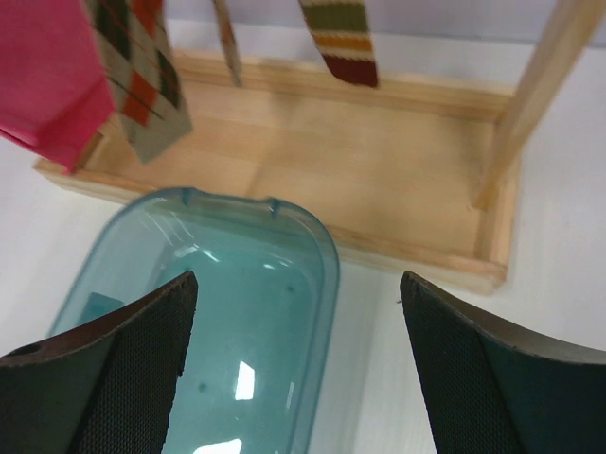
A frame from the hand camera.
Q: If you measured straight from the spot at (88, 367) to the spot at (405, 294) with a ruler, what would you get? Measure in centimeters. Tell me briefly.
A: Roughly 10.8 centimetres.
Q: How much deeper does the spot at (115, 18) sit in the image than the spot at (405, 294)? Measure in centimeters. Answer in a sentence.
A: The gap is 12.2 centimetres.
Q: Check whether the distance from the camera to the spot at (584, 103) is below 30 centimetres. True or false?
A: False.
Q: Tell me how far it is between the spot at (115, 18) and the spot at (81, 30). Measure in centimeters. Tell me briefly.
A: Approximately 23.2 centimetres.
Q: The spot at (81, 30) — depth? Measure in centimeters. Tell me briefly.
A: Looks like 43.9 centimetres.
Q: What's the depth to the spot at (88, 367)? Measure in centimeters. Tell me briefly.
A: Close to 7.4 centimetres.
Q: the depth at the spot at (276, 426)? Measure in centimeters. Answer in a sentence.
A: The depth is 34.9 centimetres.
